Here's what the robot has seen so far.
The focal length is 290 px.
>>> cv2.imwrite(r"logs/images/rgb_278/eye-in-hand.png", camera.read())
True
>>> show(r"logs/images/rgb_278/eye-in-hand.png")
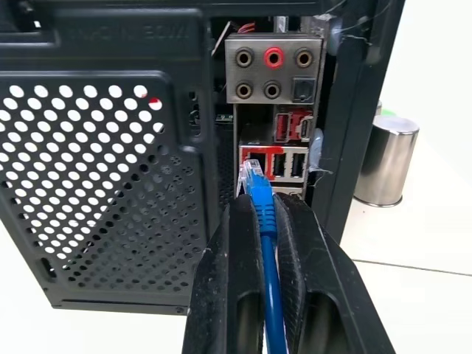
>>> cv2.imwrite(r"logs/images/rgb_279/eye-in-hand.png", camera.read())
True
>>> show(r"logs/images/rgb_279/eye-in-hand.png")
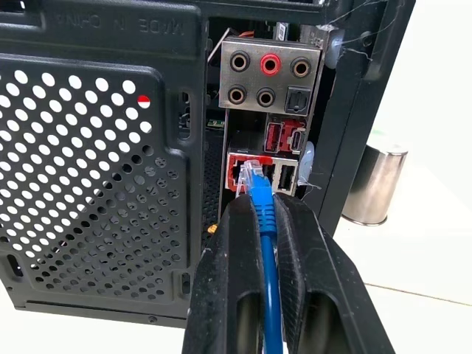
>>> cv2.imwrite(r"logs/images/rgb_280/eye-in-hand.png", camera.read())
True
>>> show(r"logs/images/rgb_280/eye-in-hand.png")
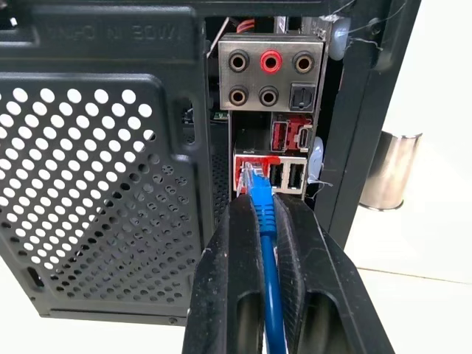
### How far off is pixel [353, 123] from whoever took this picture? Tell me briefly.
Pixel [353, 123] sits about 113 mm away.

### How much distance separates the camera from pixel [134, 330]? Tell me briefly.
Maybe 196 mm.

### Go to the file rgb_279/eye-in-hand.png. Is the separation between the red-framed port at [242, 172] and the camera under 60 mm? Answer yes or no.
No

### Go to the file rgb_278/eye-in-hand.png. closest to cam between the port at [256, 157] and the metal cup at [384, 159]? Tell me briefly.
The port, it seems.

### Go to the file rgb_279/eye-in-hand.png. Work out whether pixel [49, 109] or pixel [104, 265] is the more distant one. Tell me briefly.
Pixel [104, 265] is further away.

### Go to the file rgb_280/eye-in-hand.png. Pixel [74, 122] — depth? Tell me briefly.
It's roughly 115 mm from the lens.

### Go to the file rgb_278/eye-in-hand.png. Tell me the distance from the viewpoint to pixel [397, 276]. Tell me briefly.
Close to 229 mm.

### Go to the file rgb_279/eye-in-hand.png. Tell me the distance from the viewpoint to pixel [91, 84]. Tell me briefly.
The camera is 113 mm from pixel [91, 84].

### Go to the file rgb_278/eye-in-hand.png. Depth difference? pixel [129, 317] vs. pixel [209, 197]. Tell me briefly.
About 57 mm further away.

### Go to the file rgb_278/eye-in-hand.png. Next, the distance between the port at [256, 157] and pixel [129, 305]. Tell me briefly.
141 mm or so.

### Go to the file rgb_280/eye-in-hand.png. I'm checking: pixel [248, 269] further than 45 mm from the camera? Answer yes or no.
Yes

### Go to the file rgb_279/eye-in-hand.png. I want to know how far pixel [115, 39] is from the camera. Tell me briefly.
105 mm from the camera.

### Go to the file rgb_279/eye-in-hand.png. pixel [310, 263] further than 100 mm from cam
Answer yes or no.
No

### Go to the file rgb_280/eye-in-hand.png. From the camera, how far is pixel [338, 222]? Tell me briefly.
Approximately 142 mm.

